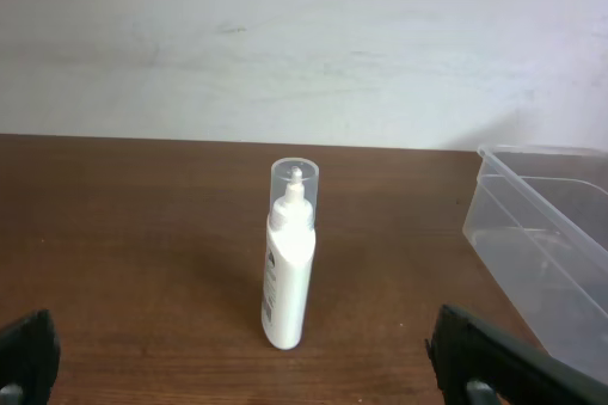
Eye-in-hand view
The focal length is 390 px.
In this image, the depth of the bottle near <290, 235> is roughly 24cm.
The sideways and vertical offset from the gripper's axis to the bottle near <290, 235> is 3cm to the right and 6cm down.
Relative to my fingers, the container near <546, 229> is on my right.
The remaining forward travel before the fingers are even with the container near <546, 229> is 18cm.
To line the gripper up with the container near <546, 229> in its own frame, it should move 23cm to the right and 8cm down.
